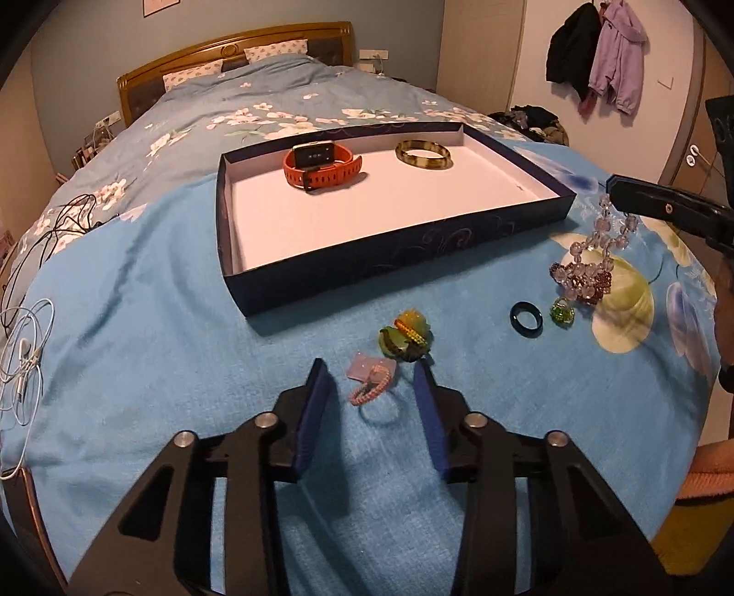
**Question:** Which one is deeper in the image, the point at (527, 347) or the point at (410, 492)?
A. the point at (410, 492)
B. the point at (527, 347)
**Answer:** B

**Question:** Is the point at (370, 317) or is the point at (352, 199) the farther one from the camera?
A. the point at (370, 317)
B. the point at (352, 199)
**Answer:** B

**Question:** Distance of the point at (253, 195) from the lens?
A. 22.5 centimeters
B. 5.9 centimeters
C. 9.2 centimeters
D. 14.4 centimeters
**Answer:** A

